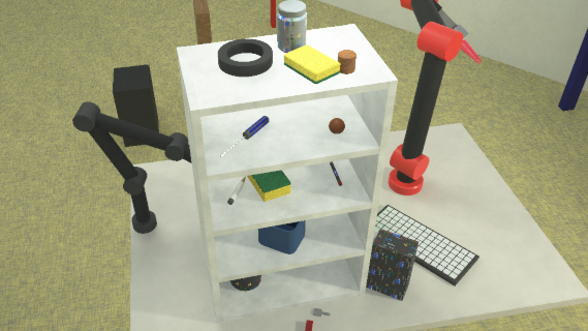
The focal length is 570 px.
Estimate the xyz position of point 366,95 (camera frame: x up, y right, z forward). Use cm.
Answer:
(14.9, 15.3, 122.3)

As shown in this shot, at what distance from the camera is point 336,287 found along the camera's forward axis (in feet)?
4.988

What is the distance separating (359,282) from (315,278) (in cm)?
11.7

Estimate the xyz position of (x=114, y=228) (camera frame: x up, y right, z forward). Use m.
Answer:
(-0.293, -0.842, 2.598)

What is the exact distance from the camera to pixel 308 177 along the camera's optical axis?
53.69 inches

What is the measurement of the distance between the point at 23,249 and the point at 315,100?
1.806 m

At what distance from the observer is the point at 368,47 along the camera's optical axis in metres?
1.188

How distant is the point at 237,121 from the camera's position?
1259 millimetres

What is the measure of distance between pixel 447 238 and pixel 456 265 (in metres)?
0.100

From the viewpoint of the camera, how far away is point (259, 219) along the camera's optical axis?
4.116 ft

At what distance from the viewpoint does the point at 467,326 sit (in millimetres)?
2256

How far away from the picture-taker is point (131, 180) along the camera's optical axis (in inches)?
60.39

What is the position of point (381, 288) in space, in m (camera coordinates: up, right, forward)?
(-0.321, 0.229, 1.515)

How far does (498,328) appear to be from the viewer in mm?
2253

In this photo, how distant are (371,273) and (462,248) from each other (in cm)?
30.7

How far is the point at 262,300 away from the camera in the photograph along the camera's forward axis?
1.481 m
